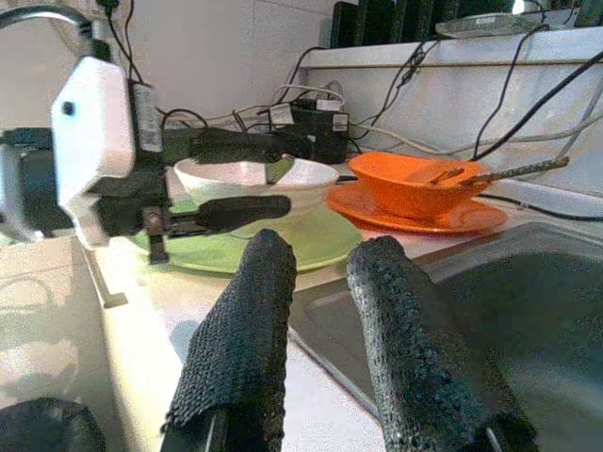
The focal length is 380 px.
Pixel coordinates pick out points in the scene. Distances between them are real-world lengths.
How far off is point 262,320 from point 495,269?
37.0cm

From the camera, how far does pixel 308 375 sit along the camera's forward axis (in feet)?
0.668

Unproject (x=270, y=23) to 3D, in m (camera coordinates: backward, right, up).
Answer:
(-0.841, -0.069, 0.439)

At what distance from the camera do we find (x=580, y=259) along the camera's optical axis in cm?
39.6

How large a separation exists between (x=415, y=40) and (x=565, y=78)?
37.3cm

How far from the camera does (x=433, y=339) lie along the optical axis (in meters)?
0.064

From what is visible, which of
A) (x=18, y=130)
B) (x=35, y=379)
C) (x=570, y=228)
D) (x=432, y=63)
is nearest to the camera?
(x=18, y=130)

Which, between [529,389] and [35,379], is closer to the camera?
[529,389]

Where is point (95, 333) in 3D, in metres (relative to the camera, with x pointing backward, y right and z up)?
(-0.838, -0.464, -0.259)

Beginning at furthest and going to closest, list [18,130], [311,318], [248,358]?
[311,318], [18,130], [248,358]

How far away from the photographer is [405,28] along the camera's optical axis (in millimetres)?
743

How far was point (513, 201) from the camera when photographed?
0.530 m

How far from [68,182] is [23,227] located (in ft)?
0.156

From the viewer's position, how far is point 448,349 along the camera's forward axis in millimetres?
62

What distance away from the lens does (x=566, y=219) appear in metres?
0.487

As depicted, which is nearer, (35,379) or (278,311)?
(278,311)

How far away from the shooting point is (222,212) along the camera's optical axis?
0.817 feet

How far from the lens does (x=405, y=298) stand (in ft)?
0.242

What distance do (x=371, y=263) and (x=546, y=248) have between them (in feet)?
1.320

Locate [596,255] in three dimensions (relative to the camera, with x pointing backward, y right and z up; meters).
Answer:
(-0.394, 0.312, -0.039)

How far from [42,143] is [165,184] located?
6.1 cm

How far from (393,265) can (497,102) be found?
1.852 feet

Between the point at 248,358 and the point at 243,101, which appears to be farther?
the point at 243,101
